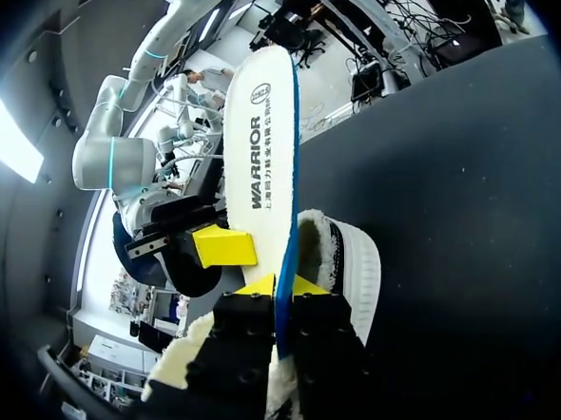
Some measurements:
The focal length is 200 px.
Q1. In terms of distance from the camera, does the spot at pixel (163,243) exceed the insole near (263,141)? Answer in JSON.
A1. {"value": true}

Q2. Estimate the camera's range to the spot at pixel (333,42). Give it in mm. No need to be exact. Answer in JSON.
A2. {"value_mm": 2309}

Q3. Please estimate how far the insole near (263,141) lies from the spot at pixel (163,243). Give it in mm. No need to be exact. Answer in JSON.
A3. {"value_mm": 132}

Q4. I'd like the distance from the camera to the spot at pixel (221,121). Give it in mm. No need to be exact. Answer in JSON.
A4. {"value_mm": 1691}

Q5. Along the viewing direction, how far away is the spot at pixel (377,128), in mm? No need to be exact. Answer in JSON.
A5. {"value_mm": 173}

